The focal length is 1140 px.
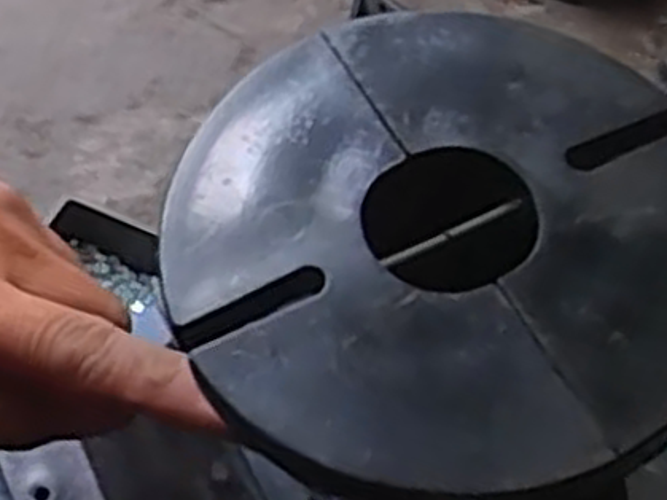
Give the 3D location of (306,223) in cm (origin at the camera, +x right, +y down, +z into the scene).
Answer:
(-0.6, -0.5, 23.5)

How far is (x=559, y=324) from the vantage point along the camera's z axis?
0.725ft

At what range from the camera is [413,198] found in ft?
0.784

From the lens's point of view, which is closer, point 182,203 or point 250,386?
point 250,386

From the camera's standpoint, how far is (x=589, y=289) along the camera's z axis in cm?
22.4

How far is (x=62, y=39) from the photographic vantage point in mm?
1227

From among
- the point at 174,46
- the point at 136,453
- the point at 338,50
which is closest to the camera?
the point at 338,50

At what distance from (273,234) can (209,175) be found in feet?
0.067

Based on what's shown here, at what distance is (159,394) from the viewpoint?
0.267 m

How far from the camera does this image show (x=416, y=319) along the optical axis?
22.1 centimetres

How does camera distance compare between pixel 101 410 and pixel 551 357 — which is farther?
pixel 101 410

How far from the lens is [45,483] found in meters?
0.425

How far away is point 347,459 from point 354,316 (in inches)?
1.16

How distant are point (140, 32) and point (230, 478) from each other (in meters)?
0.904

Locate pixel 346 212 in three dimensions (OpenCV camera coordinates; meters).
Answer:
(0.003, -0.008, 0.236)

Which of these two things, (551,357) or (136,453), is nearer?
(551,357)

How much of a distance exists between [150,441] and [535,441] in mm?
240

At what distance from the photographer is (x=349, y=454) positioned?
206 millimetres

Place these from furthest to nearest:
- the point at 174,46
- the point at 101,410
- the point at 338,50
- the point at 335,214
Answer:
the point at 174,46 → the point at 101,410 → the point at 338,50 → the point at 335,214

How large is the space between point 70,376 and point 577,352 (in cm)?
12.3

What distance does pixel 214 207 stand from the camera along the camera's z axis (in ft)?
0.783

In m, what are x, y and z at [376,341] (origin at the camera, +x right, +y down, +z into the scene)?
(0.008, 0.018, 0.219)

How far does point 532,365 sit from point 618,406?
0.018m
